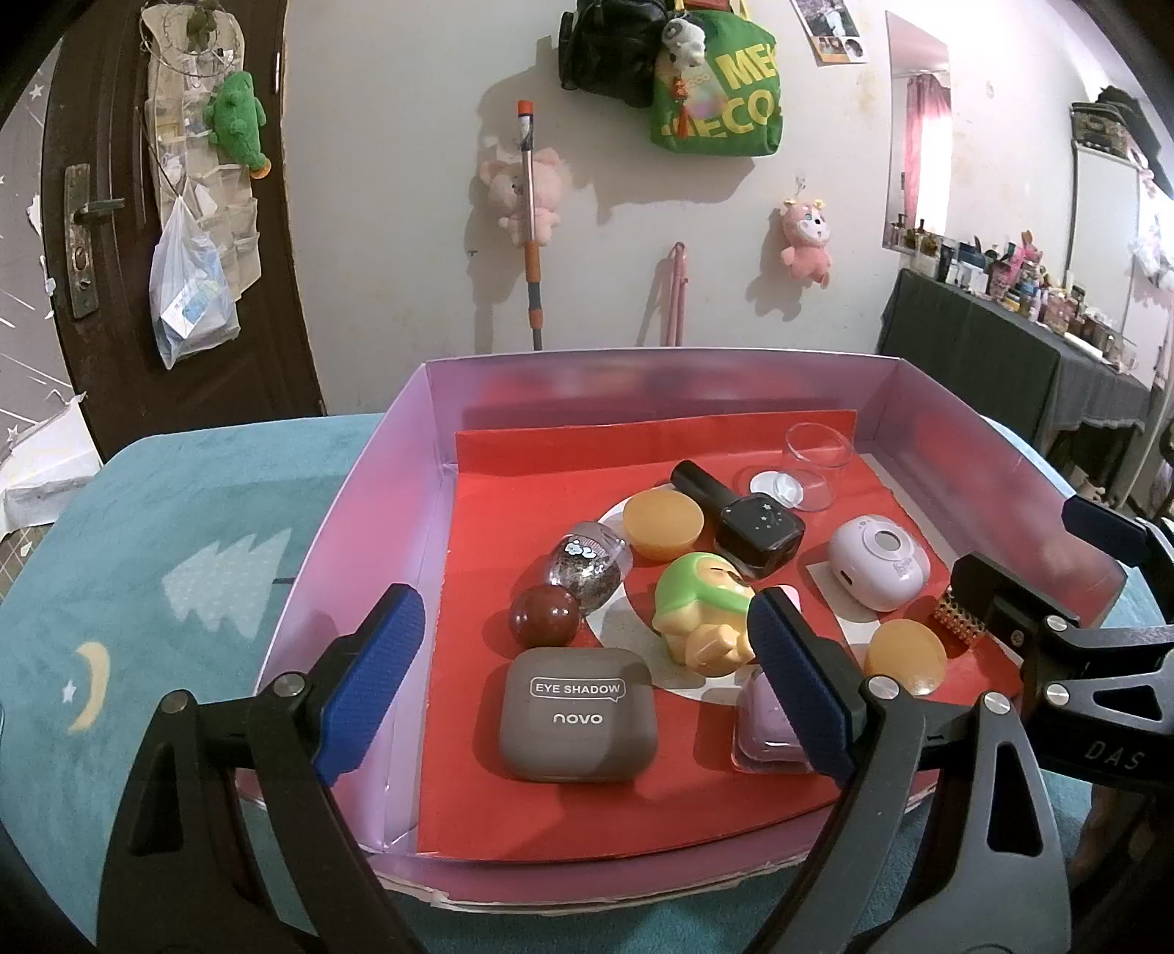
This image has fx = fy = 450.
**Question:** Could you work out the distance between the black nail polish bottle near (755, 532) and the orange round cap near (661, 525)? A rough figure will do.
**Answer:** 4cm

